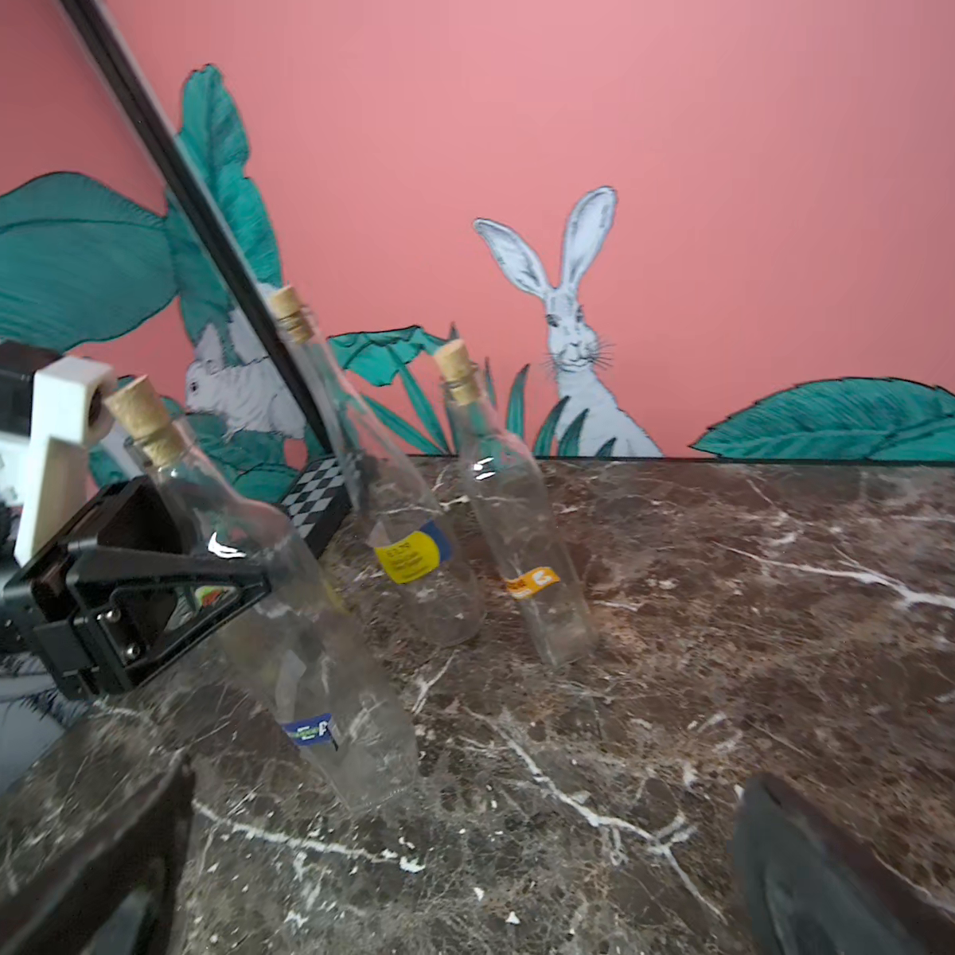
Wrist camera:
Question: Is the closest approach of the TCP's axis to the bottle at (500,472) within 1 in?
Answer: No.

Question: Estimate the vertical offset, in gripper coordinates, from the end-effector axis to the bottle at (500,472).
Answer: Down 2.6 in.

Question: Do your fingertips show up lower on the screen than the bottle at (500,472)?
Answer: Yes.

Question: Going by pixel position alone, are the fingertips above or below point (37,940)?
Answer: Above.

